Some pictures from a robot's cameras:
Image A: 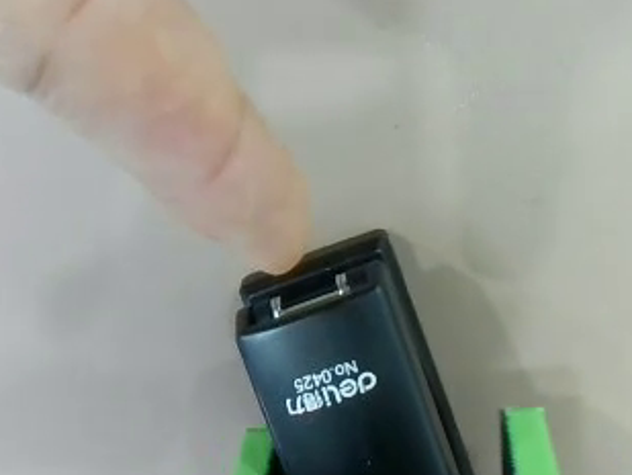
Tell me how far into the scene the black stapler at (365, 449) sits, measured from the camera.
about 4.8 inches
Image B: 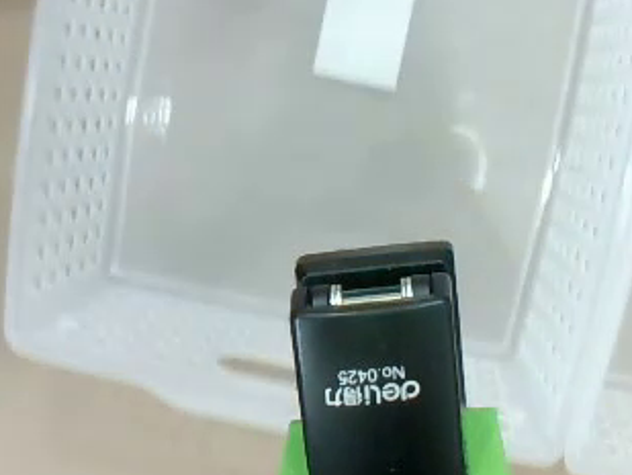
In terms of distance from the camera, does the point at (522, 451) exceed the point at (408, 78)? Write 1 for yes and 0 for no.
0
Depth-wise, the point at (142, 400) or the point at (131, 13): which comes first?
the point at (131, 13)
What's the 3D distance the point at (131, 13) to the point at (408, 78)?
about 4.7 inches
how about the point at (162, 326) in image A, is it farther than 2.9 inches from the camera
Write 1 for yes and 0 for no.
1
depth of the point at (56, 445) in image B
about 14.1 inches
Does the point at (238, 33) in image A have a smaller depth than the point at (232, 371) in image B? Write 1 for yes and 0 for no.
1
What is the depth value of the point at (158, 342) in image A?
about 6.4 inches
